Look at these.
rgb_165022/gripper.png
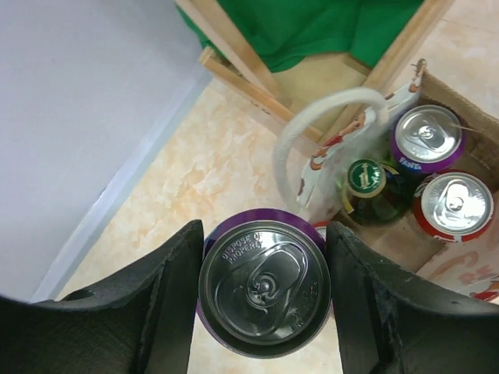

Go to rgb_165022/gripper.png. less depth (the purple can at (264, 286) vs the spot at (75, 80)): the purple can at (264, 286)
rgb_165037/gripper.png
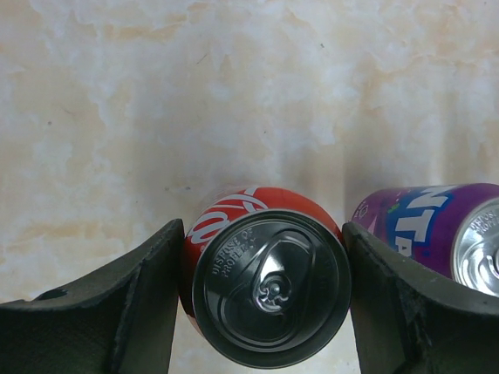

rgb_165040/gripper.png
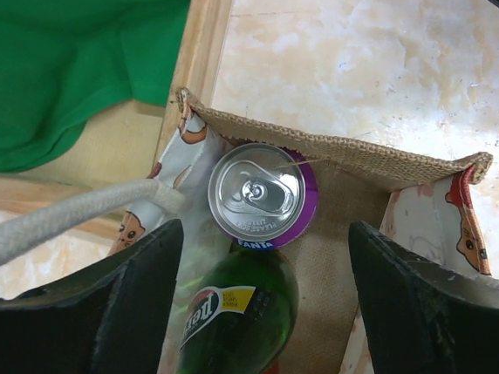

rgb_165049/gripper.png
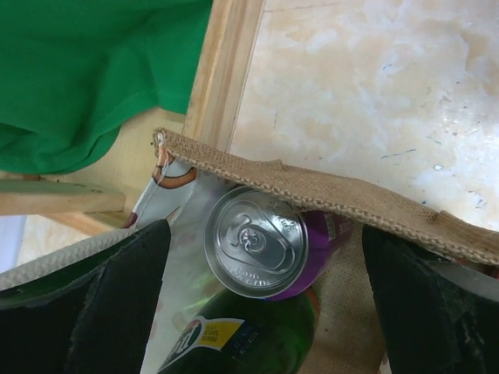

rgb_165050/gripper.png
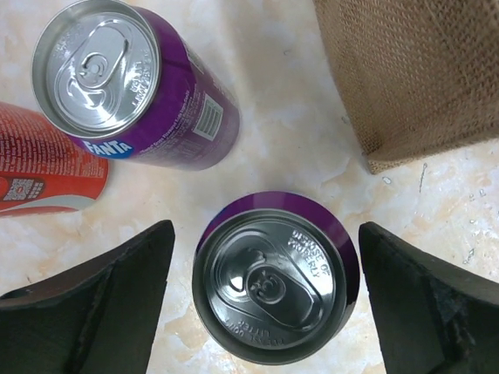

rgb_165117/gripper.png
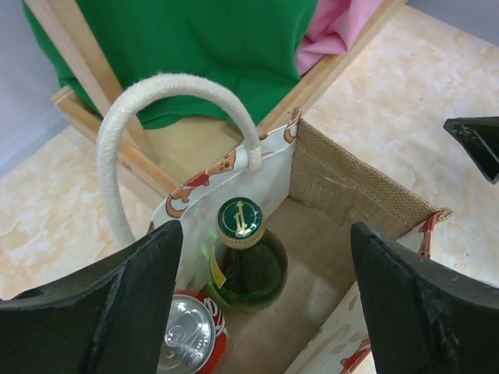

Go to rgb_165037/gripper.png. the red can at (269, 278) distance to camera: 11.0 cm
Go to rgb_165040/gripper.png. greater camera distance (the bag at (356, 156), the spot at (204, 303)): the spot at (204, 303)
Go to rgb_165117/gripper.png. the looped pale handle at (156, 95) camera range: 14.7 cm
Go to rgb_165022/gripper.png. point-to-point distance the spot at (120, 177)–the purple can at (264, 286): 49.8 cm
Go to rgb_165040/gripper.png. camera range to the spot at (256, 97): 31.0 cm
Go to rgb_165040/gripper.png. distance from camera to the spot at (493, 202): 25.8 cm
